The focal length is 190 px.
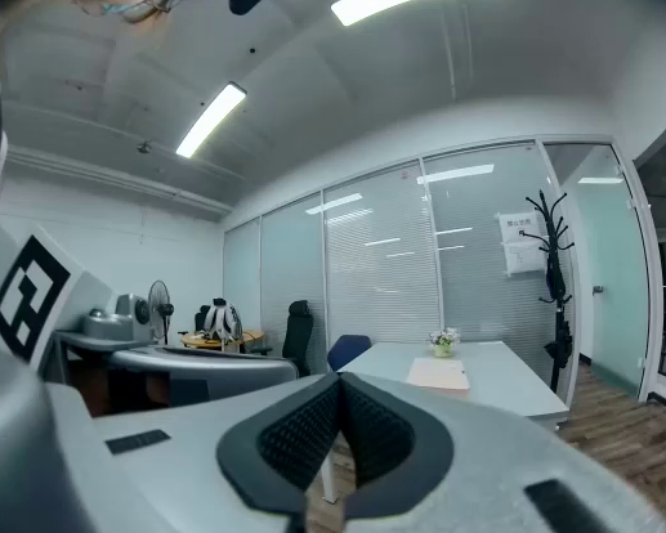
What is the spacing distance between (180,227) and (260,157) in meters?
1.83

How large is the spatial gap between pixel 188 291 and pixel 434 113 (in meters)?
4.06

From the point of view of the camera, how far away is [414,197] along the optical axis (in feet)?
5.19

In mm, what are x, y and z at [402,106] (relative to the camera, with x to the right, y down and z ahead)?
(739, -1763, 1715)

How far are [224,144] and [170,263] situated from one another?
2.18m

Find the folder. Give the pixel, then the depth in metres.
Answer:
(438, 374), 0.677 metres

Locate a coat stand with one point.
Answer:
[553,276]

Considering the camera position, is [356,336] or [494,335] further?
[356,336]

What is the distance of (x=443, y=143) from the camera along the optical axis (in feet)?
4.79

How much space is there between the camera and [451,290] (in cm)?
133.8

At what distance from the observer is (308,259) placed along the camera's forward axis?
212.3 cm

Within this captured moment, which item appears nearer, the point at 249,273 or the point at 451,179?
the point at 451,179

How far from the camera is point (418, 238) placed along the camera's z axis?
152.9 cm

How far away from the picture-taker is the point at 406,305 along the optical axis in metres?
1.51

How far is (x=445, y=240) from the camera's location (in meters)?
1.41

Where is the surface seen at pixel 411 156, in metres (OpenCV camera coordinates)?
(0.718, -1.030, 1.597)

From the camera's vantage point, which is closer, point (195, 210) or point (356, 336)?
point (356, 336)

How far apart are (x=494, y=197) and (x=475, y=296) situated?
79.6 centimetres

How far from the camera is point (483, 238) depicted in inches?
48.78
